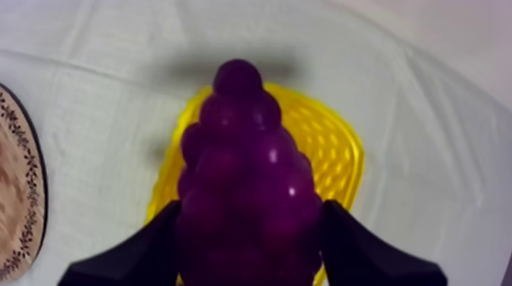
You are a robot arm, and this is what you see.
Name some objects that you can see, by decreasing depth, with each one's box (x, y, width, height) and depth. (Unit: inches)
white tablecloth: [0, 0, 512, 286], 12.4 in
yellow plastic basket: [146, 84, 218, 202], 12.0 in

